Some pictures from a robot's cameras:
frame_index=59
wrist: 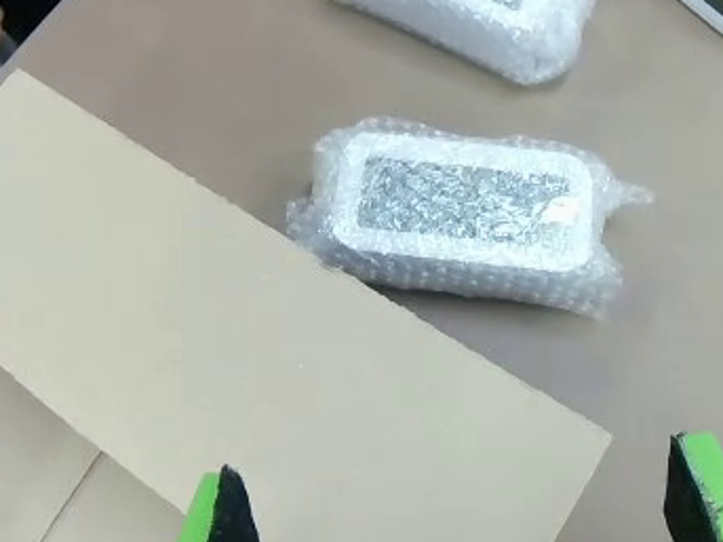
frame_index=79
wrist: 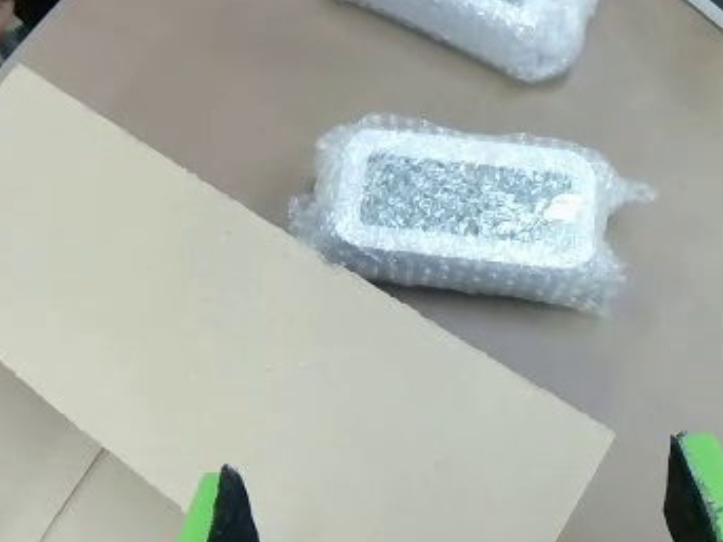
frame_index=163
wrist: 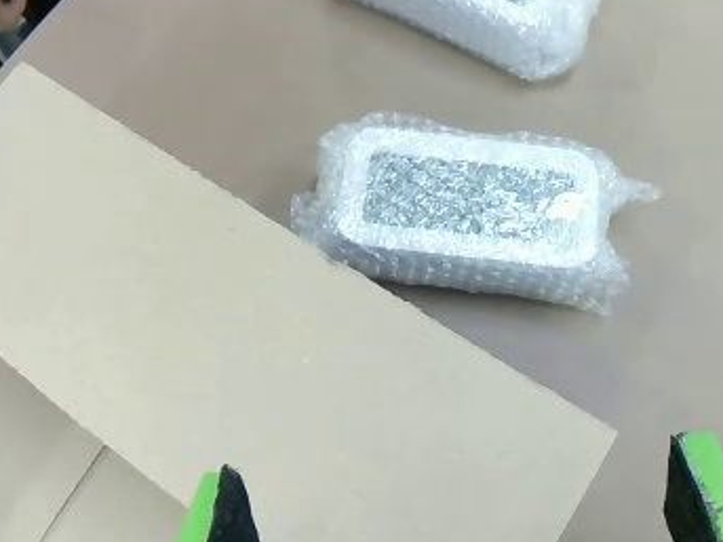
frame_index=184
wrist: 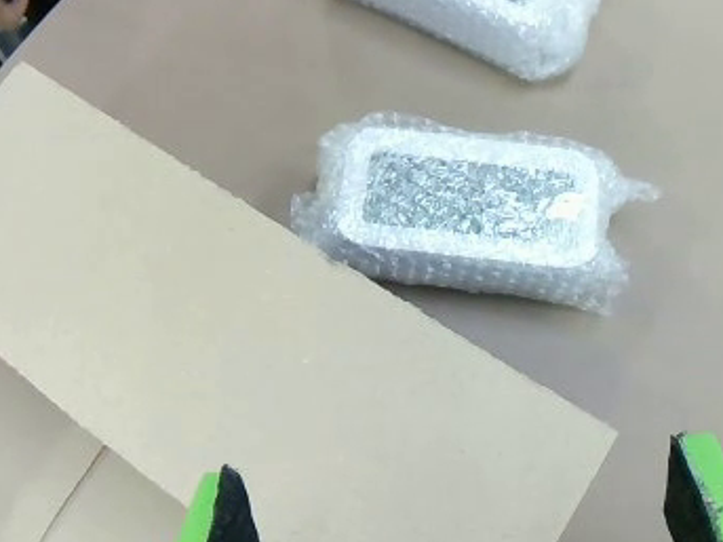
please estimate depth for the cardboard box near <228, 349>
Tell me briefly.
33 cm.
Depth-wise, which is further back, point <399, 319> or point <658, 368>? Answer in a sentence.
The more distant is point <658, 368>.
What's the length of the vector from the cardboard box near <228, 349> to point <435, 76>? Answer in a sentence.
I'd say 28 cm.
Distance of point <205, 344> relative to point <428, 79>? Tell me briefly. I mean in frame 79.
About 28 cm, straight-line.
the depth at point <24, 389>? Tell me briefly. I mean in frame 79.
About 45 cm from the camera.
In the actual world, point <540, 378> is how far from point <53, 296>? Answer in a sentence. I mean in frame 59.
They're about 29 cm apart.
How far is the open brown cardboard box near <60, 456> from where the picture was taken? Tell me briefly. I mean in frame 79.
44 cm.
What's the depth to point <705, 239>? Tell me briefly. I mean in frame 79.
Approximately 50 cm.
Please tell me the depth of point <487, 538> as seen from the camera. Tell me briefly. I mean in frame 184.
Somewhere near 31 cm.
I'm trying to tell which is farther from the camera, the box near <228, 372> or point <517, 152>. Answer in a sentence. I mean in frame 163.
Point <517, 152> is deeper.
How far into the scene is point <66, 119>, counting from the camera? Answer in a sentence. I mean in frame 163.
The camera is 36 cm from point <66, 119>.
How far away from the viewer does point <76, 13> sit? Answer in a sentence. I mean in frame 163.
I'd say 52 cm.
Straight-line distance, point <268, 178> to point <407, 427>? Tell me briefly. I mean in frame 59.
Approximately 22 cm.
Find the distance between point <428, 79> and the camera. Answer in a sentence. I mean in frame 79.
Its depth is about 52 cm.
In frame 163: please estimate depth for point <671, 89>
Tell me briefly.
Roughly 54 cm.
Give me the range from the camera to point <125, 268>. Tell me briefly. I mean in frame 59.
34 cm, roughly.
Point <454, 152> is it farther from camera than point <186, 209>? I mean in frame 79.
yes
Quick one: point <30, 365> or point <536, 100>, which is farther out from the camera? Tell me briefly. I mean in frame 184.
Probably point <536, 100>.
